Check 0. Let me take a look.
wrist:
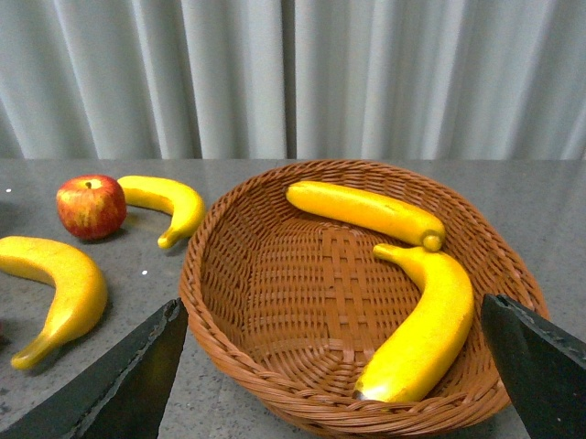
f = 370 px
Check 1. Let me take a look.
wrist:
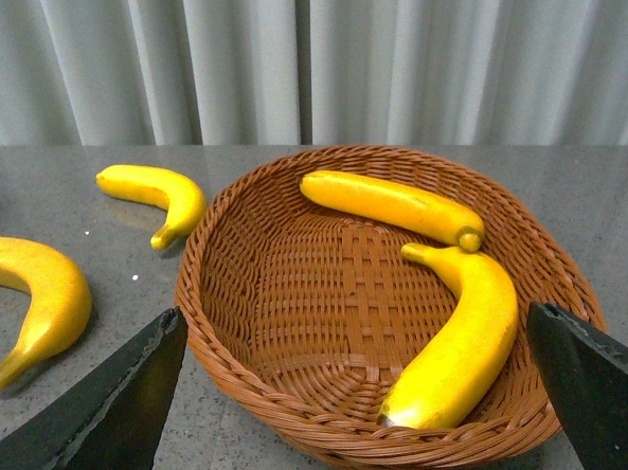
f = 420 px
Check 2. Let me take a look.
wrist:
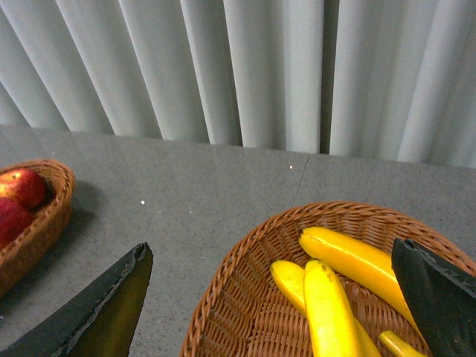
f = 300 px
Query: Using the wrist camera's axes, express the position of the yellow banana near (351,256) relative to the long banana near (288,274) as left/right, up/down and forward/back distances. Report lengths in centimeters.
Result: 6.6cm right, 1.8cm up, 0.0cm forward
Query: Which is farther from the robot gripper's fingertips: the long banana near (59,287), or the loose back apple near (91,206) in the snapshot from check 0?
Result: The loose back apple
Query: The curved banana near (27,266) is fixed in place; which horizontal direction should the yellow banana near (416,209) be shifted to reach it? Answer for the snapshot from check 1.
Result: Left
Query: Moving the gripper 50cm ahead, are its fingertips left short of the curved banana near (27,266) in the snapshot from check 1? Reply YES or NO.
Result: NO
